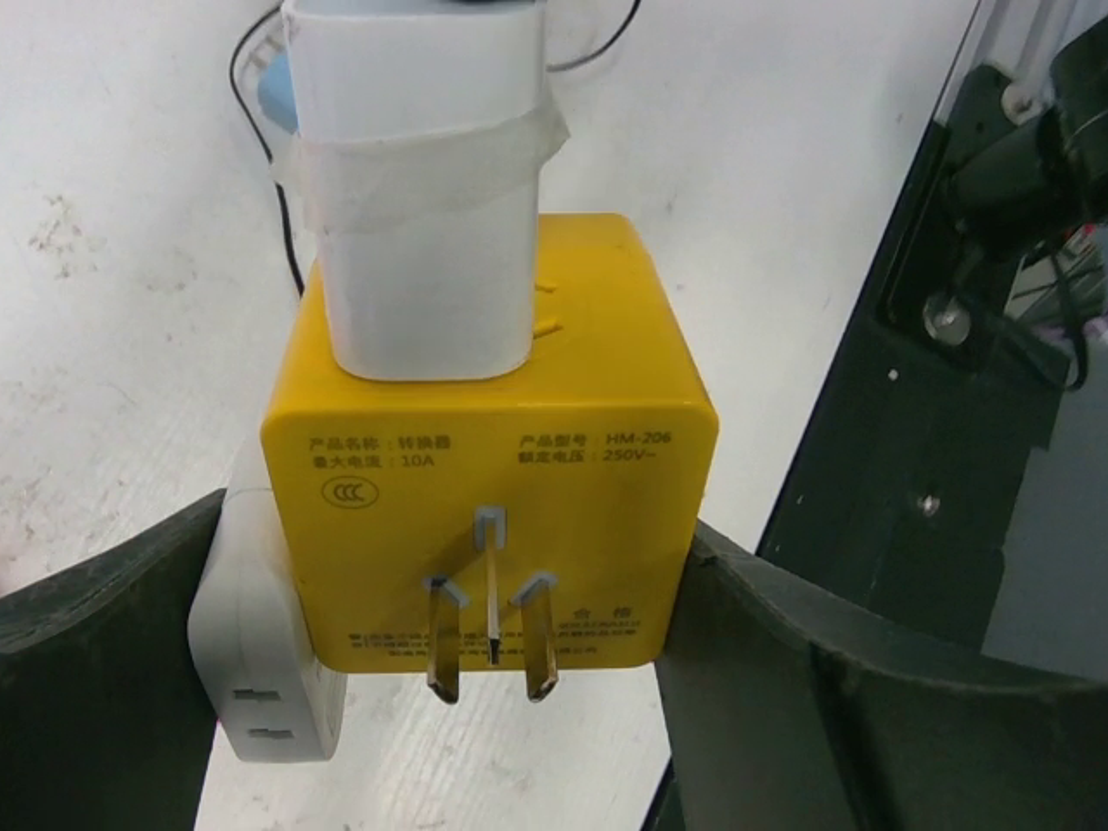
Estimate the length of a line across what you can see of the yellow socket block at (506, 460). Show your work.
Actual size ≈ 5.9 cm
Endpoints: (280, 513), (714, 412)
Apparent size = √((714 − 280)² + (513 − 412)²) = 446 px
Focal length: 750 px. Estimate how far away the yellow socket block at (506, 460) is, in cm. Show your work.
Distance from the camera = focal length × actual size ÷ apparent size = 750 × 5.9 ÷ 446 = 9.9 cm
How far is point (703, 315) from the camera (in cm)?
38.7
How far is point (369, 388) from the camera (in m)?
0.10
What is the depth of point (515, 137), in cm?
7.8
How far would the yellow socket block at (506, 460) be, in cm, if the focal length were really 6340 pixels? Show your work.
Distance from the camera = focal length × actual size ÷ apparent size = 6340 × 5.9 ÷ 446 = 83.9 cm
